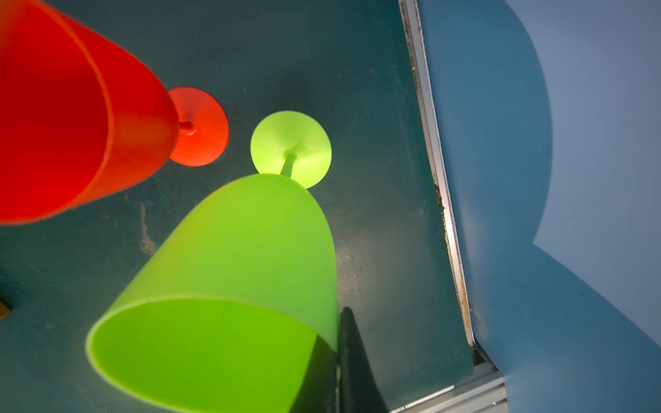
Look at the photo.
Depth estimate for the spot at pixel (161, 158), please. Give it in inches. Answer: roughly 5.3 in
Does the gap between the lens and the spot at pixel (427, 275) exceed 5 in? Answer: yes
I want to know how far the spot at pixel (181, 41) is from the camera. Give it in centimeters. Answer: roughly 22.9 cm
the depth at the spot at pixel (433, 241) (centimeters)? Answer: roughly 30.6 cm
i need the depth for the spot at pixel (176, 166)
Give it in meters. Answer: roughly 0.247 m
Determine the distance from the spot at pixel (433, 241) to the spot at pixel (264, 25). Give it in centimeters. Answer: roughly 30.6 cm
